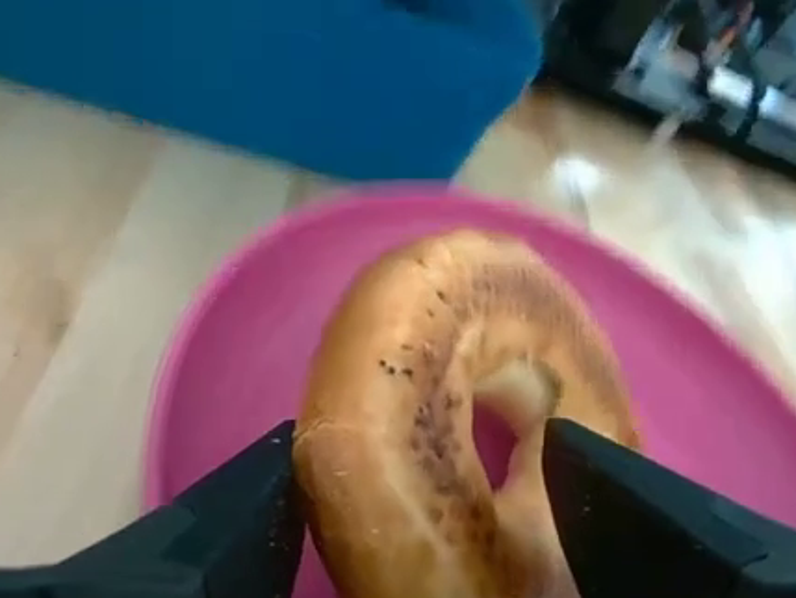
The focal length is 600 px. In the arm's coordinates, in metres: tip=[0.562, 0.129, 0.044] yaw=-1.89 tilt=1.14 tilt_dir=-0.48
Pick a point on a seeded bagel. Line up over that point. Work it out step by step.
Seeded bagel: pixel (435, 428)
Spot straight below the gripper: (434, 441)
Offset right in the picture ≈ -0.005 m
Offset up in the picture ≈ -0.006 m, after correcting for the viewing angle (in raw pixels, the point is above the landing spot)
Picture right, in the arm's axes = (cos(yaw), sin(yaw)) = (cos(-1.89), sin(-1.89)) = (-0.314, -0.949)
Picture up, in the arm's axes = (-sin(yaw), cos(yaw)) = (0.949, -0.314)
Move = offset right × picture right + offset up × picture up = -0.005 × (-0.314, -0.949) + (-0.006) × (0.949, -0.314) = (-0.004, 0.007) m
Target = tip + move = (0.562, 0.129) + (-0.004, 0.007) = (0.558, 0.136) m
Length of the move = √((-0.004)² + 0.007²) = 0.008 m
Lined up before the move (within 0.02 m)? 0.008 < 0.02, so yes
